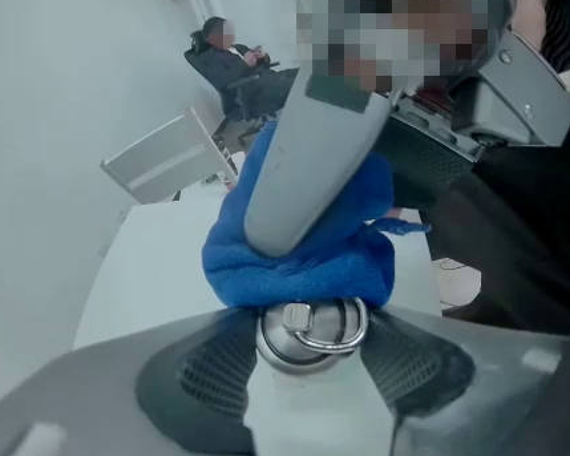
Would you say the surface at <241, 201> is behind the surface at <238, 371>, depth-wise, from the camera's view? Answer: Yes.
Please give distance of the surface at <238, 371> from the surface at <161, 231>. Answer: approx 340 millimeters
Estimate how far from the lens the surface at <275, 322> is. Answer: 93 millimeters.
Who's closer to the camera, the surface at <437, 190> or the surface at <235, 95>? Answer: Pretty sure it's the surface at <437, 190>.
What is the depth value of the surface at <161, 231>? Answer: About 345 millimeters from the camera.
Guess how far the surface at <275, 310> is from the lens. Answer: It's roughly 95 millimeters from the lens.
If I drew a straight line from the surface at <241, 201> to the surface at <437, 190>, how long would it be? Answer: That's roughly 121 millimeters.
